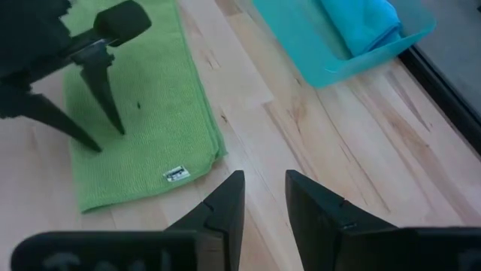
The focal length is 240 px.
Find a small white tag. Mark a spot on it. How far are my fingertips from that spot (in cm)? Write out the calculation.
Where the fingertips would meet: pixel (264, 178), depth ≈ 10.9 cm
Small white tag: pixel (176, 174), depth ≈ 25.3 cm
Ahead = object depth − fingertip depth = 25.3 − 10.9 = 14.4 cm
Right of the fingertips ≈ -7.8 cm
Down from the fingertips ≈ 2.0 cm
Total distance = √(ahead² + right² + down²) = √(14.4² + (-7.8)² + 2.0²) = 16.5 cm
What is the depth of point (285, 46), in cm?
34.3
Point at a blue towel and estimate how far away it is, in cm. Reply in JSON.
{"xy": [364, 19], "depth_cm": 33.7}
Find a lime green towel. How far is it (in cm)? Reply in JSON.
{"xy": [170, 139], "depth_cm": 26.7}
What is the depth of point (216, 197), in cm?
7.6
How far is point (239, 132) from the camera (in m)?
0.285
